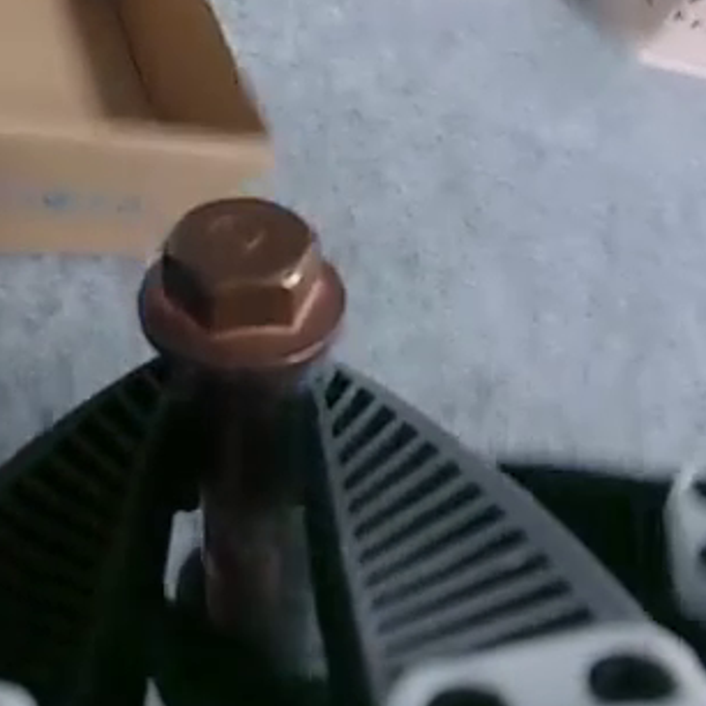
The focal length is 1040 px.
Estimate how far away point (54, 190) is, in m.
0.292
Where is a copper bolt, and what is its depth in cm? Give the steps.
Pixel: (241, 296)
Opposite edges: (144, 284), (342, 284)
Size in the image = 342 − 144 = 198 px
Actual size ≈ 2.2 cm
Distance from the camera = focal length × actual size ÷ size in the image = 1040 × 2.2 ÷ 198 = 11.6 cm
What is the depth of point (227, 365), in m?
0.108
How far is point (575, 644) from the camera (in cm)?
7.9
